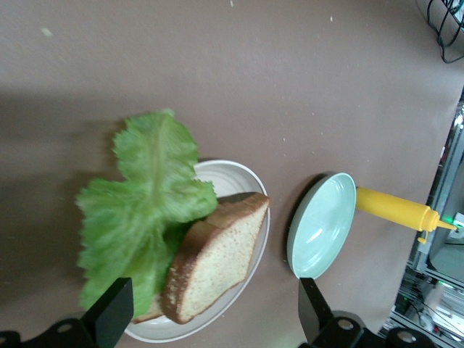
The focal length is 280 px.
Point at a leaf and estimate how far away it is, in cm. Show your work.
Location: (144, 210)
Endpoints: (79, 300), (189, 133)
Size in the image = sqrt((189 - 79)^2 + (300 - 133)^2) = 200 px
Physical size: about 14.5 cm
Distance from the camera = focal length * physical size / size in the image = 280 * 14.5 / 200 = 20.3 cm
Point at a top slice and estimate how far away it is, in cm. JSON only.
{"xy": [217, 262], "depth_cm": 24.4}
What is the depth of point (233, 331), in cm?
42.4
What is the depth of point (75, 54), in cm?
19.3
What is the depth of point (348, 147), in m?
0.530
